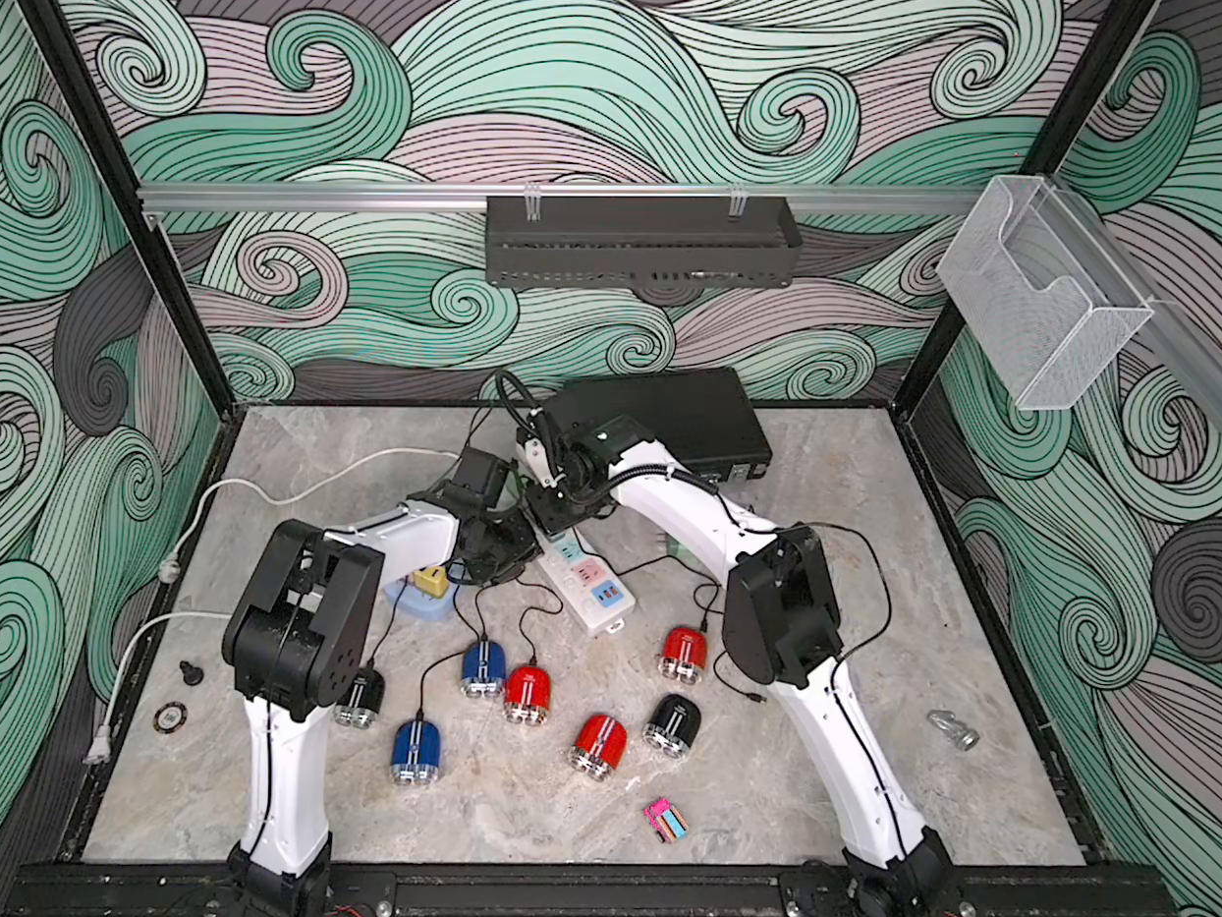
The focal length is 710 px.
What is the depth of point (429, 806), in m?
0.82
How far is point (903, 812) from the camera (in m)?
0.65
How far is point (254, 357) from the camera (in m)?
1.21
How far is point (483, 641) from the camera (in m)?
0.93
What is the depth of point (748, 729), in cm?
87.6
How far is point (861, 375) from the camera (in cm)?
125.0
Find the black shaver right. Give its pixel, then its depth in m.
(675, 722), 0.852 m
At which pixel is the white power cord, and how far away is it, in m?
(167, 570), 1.060 m
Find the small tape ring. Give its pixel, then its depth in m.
(170, 717), 0.886 m
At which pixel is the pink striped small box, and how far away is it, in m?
(670, 826), 0.777 m
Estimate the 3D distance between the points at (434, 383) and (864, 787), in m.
0.87
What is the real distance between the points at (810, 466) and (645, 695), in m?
0.49
